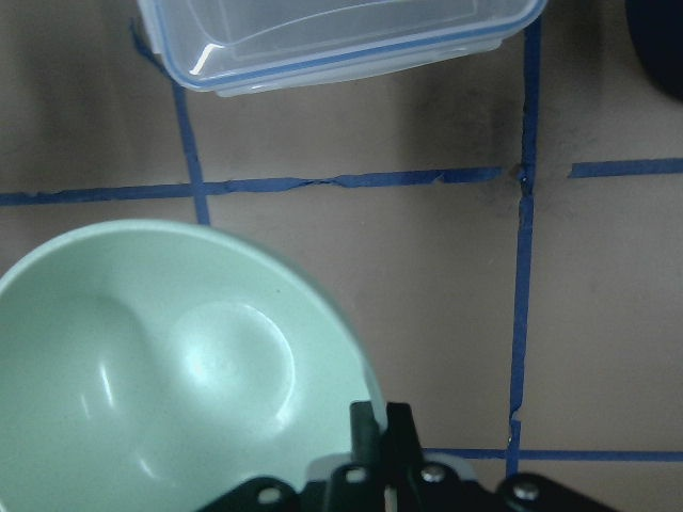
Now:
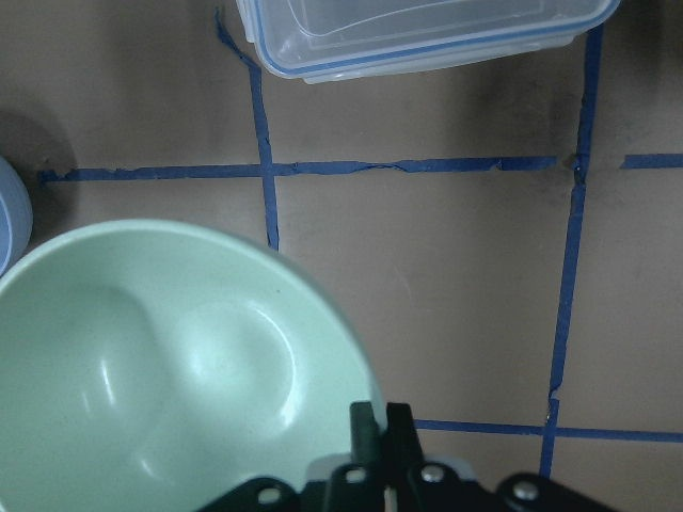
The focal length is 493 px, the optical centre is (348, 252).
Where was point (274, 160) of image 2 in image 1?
[205, 179]
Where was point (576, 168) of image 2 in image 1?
[522, 178]
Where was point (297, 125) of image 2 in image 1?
[226, 141]
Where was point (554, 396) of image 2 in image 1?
[515, 417]
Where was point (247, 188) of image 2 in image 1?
[178, 209]
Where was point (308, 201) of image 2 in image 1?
[244, 221]
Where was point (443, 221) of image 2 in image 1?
[387, 238]
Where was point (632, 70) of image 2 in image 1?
[574, 74]
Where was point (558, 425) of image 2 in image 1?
[521, 447]
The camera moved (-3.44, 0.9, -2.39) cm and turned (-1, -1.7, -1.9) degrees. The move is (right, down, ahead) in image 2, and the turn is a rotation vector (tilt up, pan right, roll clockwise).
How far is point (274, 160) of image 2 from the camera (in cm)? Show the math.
Match in image 1: (205, 179)
Lens distortion: small
Without the rotation = (205, 179) rotated by (1, 1.7, 1.9) degrees = (223, 166)
Parallax in x = 223 − 274 = -51 px
Pixels from centre = 223 − 348 = -125 px
Depth = (focal length × move right − pixels from centre × move ahead) / parallax = (493 × (-3.44) − (-125) × (-2.39)) / (-51) = (-1695.92 − 298.75) / (-51) = -1994.67 / (-51) = 39.1 cm
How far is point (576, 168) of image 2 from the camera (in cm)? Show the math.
Match in image 1: (522, 178)
Lens distortion: small
Without the rotation = (522, 178) rotated by (1, 1.7, 1.9) degrees = (542, 174)
Parallax in x = 542 − 576 = -34 px
Pixels from centre = 542 − 348 = 194 px
Depth = (focal length × move right − pixels from centre × move ahead) / parallax = (493 × (-3.44) − 194 × (-2.39)) / (-34) = (-1695.92 − (-463.66)) / (-34) = -1232.26 / (-34) = 36.2 cm
